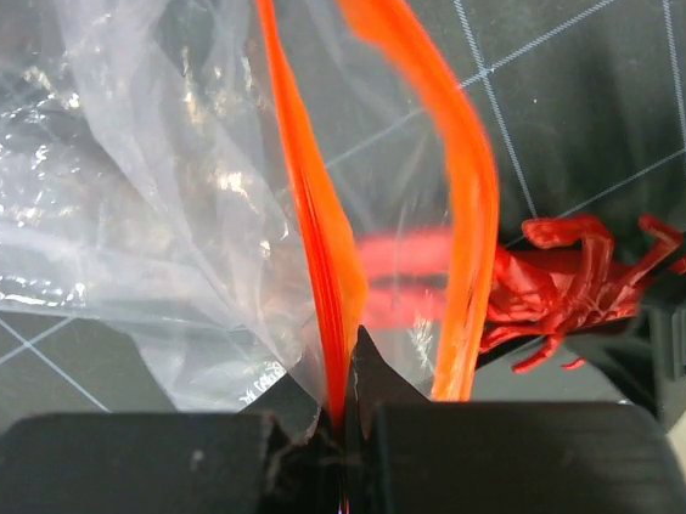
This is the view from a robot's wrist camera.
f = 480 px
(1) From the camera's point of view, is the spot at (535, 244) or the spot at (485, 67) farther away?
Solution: the spot at (535, 244)
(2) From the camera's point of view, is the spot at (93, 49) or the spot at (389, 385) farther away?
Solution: the spot at (93, 49)
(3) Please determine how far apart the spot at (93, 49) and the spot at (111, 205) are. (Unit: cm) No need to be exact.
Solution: about 8 cm
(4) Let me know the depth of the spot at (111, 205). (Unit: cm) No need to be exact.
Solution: about 27 cm
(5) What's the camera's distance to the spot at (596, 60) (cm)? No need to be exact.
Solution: about 27 cm
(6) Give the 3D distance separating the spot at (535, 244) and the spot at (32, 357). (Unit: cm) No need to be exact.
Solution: about 33 cm
